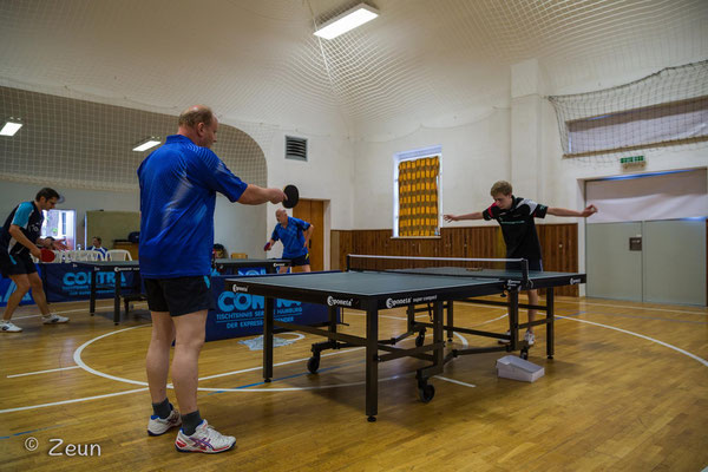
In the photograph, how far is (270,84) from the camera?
1211 cm

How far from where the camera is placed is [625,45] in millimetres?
9062

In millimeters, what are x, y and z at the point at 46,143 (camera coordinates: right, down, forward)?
(-9321, -2809, 13859)

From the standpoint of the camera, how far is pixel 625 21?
338 inches

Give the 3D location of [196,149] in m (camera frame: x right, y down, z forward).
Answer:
(-0.86, -0.47, 2.48)

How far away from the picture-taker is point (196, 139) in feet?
8.75

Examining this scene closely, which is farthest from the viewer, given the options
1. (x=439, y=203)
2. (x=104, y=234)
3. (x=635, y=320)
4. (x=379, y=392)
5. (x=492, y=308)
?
(x=104, y=234)

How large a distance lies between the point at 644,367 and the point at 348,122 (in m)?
11.5

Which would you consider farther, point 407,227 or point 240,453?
point 407,227

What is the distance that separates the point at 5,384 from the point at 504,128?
1055 centimetres

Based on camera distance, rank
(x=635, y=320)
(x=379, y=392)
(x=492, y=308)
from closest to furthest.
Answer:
1. (x=379, y=392)
2. (x=635, y=320)
3. (x=492, y=308)

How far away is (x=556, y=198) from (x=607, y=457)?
29.5ft

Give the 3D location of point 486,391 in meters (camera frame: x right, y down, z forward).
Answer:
(1.04, 1.22, 3.59)

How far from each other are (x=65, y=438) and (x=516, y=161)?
1003 cm

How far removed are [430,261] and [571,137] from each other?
448 centimetres

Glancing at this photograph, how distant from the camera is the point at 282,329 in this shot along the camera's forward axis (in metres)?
3.79

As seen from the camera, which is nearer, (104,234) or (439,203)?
(439,203)

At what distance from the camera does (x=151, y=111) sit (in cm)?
1115

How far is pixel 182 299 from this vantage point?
240 centimetres

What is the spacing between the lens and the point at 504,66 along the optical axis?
1071cm

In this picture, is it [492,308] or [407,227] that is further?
[407,227]

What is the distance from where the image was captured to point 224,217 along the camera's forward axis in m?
17.6

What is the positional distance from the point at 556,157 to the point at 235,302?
26.9 feet
